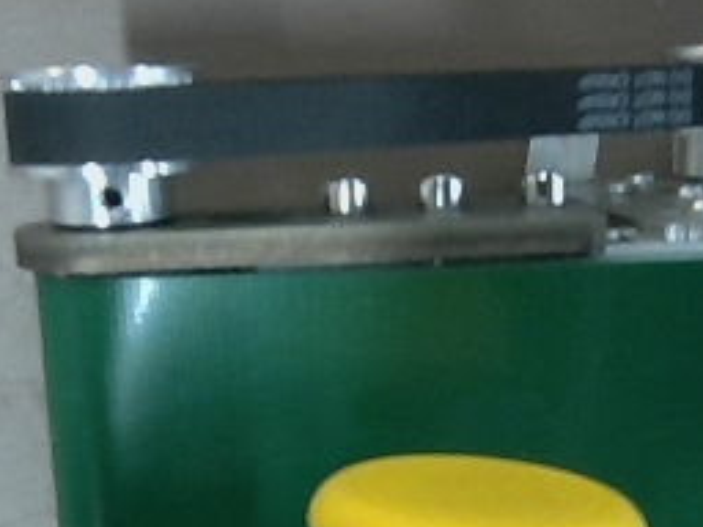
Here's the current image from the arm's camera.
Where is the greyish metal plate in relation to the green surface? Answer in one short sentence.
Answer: The metal plate is on top of the green part.
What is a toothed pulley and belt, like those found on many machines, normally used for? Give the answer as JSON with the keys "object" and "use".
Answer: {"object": "pulley and belt", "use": "passing turning motion from one shaft to another"}
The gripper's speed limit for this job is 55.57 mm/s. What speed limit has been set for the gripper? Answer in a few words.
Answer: 55.57 mm/s
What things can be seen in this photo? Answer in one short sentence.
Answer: A dark belt around a silver pulley, some shiny screws, a metal plate, a green surface and a rounded yellow object are in view.
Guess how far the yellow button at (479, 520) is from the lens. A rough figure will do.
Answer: 0.14 m
